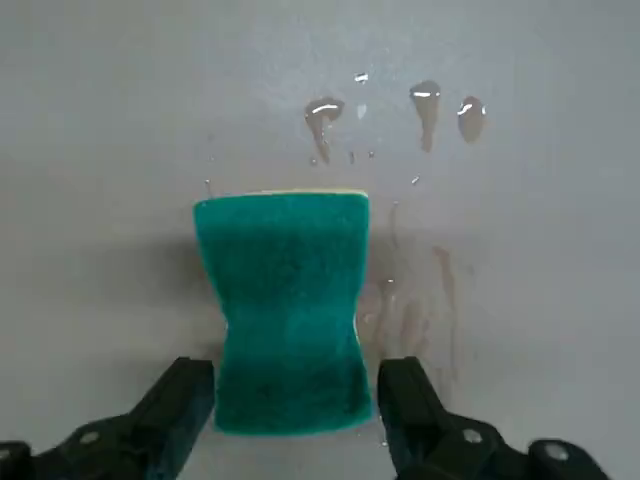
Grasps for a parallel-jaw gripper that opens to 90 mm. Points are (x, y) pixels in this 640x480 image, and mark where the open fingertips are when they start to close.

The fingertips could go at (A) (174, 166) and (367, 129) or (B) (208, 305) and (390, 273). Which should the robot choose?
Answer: B

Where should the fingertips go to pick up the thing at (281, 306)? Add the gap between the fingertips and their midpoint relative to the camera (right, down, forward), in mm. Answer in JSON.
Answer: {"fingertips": [[207, 305], [378, 300]], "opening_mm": 78, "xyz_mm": [-14, 27, 175]}

